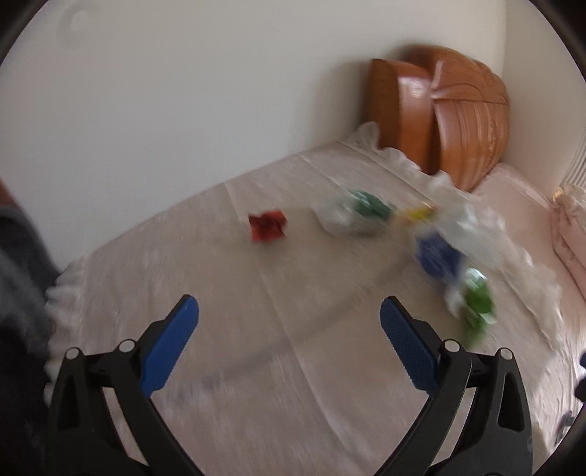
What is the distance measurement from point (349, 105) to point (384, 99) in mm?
82

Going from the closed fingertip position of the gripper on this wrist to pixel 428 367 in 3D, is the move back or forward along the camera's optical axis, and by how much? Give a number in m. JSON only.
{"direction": "back", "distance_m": 0.069}

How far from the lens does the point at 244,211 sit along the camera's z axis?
0.326 meters

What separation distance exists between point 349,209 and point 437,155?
0.378m

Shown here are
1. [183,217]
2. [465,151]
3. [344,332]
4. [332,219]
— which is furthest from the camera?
[465,151]

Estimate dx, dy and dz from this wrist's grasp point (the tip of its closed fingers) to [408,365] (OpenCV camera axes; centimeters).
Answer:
(5.2, 2.0, -5.5)

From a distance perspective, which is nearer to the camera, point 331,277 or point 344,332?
point 344,332

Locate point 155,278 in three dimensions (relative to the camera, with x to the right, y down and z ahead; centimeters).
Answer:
(-17.7, 5.3, 25.9)

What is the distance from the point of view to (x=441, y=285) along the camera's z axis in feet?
0.719

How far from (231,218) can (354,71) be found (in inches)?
14.80

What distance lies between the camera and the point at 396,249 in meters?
0.256

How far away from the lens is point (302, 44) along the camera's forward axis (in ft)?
0.904

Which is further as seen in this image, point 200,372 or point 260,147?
point 260,147

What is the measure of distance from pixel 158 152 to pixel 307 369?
35.3cm

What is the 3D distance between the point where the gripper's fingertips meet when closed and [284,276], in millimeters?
118

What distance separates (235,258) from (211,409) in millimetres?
178

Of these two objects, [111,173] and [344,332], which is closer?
[344,332]

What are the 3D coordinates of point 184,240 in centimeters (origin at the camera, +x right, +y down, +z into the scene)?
(-14.9, 0.2, 30.0)

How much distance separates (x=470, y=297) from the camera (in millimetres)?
179

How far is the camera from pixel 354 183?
347mm

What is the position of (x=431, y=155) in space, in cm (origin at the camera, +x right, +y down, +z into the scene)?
(34.7, -20.2, 44.0)

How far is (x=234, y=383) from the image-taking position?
17.5 centimetres

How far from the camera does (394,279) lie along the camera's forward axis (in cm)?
23.2

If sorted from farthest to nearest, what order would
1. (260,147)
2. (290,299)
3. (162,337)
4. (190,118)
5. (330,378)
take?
(260,147), (190,118), (290,299), (330,378), (162,337)

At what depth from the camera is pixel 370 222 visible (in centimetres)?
25.8

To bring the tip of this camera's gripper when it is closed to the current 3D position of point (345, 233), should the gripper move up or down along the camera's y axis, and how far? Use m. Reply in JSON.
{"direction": "up", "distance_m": 0.041}

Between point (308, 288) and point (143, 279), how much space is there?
0.725ft
